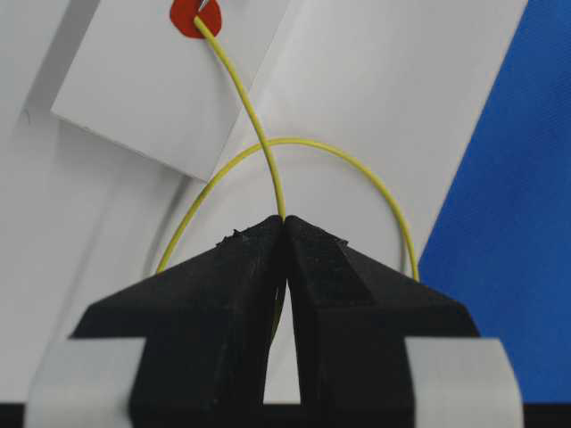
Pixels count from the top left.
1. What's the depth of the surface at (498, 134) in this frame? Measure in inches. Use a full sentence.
The distance from the camera to the surface at (498, 134) is 9.2in.
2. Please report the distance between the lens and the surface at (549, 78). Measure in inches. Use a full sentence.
From the viewpoint of this photo, the surface at (549, 78) is 9.3in away.
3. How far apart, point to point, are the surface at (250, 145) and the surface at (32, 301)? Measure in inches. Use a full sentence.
From the surface at (250, 145) to the surface at (32, 301) it is 3.6in.
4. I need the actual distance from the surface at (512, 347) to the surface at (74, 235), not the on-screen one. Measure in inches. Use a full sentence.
The segment joining the surface at (512, 347) and the surface at (74, 235) has a length of 7.1in.
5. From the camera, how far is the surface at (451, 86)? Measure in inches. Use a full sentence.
The camera depth at the surface at (451, 86) is 8.6in.
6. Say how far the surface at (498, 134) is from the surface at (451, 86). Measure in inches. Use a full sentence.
The vector from the surface at (498, 134) to the surface at (451, 86) has a length of 1.3in.
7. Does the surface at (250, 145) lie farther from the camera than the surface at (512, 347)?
no
